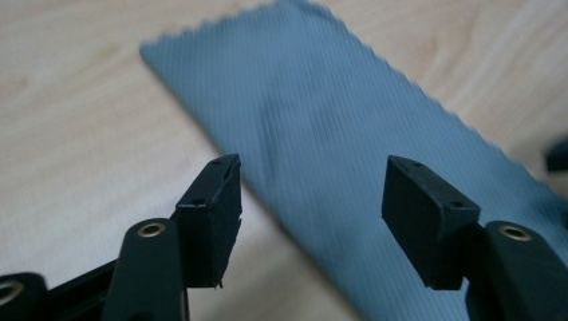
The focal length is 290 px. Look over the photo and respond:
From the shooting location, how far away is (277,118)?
151 millimetres

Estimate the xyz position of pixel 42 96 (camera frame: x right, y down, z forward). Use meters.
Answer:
(-0.127, -0.033, 0.151)

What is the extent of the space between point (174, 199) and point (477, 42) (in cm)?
22.3

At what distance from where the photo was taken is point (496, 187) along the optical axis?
147mm

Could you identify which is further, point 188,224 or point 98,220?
point 98,220

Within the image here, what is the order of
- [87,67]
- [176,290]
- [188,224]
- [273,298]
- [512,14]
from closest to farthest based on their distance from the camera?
[176,290]
[188,224]
[273,298]
[87,67]
[512,14]

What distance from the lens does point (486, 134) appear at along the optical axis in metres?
0.16

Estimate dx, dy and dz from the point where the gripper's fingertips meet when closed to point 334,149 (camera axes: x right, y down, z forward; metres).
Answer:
(0.015, -0.012, 0.034)

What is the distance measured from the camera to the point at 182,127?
149 millimetres

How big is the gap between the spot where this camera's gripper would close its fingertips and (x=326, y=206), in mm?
28

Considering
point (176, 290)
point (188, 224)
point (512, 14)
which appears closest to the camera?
point (176, 290)

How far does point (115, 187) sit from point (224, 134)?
5.6 cm

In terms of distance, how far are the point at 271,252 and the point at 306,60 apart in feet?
0.38

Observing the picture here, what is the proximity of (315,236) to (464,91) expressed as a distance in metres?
0.13

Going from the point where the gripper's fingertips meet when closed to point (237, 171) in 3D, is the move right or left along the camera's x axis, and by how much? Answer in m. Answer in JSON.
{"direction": "left", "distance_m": 0.026}

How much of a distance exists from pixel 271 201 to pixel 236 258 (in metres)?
0.03

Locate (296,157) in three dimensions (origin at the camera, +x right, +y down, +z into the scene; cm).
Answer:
(0.7, -0.1, 14.3)

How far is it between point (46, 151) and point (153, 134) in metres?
0.05

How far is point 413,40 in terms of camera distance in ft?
0.64

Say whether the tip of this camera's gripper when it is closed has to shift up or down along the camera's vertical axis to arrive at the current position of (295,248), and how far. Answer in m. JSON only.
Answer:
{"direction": "down", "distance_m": 0.031}

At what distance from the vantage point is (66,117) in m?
0.15

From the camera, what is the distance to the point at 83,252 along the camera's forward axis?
11.7 centimetres

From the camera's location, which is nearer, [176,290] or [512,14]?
[176,290]

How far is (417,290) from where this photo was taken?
12.0 cm

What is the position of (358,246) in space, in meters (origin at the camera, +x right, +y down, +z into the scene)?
(0.033, 0.038, 0.127)

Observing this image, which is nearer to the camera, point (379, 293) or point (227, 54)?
point (379, 293)

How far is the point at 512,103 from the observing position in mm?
176
